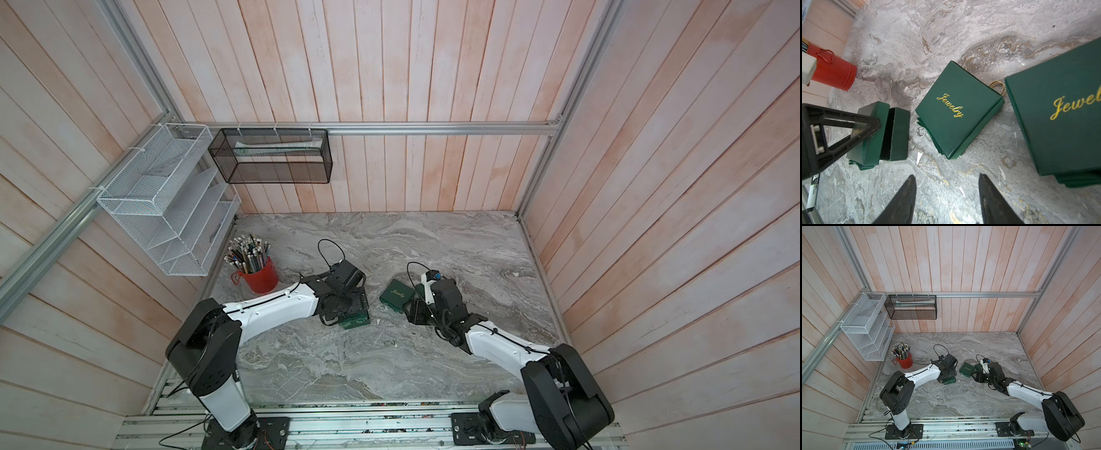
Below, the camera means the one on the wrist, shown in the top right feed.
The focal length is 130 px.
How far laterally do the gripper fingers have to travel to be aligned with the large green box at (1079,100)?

9.9 centimetres to the right

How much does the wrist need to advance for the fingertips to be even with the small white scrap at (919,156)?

Roughly 8.9 centimetres

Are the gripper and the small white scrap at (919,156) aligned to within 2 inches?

No

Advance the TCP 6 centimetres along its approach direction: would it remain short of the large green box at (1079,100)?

No

